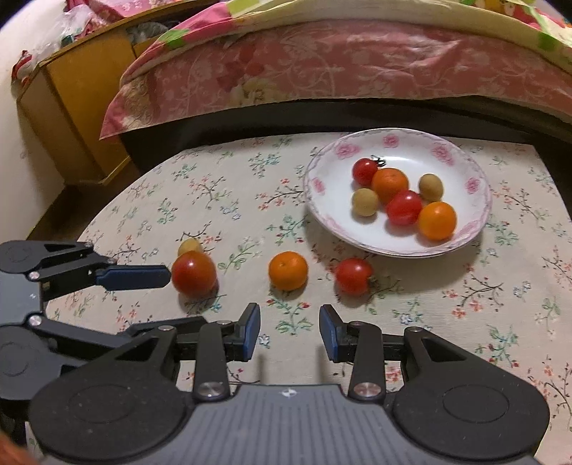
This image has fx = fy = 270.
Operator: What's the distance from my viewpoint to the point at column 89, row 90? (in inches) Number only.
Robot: 23
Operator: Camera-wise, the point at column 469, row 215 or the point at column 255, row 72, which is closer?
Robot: point at column 469, row 215
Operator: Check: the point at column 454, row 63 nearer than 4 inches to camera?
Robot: nope
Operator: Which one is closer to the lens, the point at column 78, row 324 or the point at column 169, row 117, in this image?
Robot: point at column 78, row 324
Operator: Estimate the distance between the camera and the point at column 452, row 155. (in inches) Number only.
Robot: 9
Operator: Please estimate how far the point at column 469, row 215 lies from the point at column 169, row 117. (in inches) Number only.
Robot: 19
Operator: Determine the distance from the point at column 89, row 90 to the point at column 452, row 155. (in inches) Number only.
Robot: 40
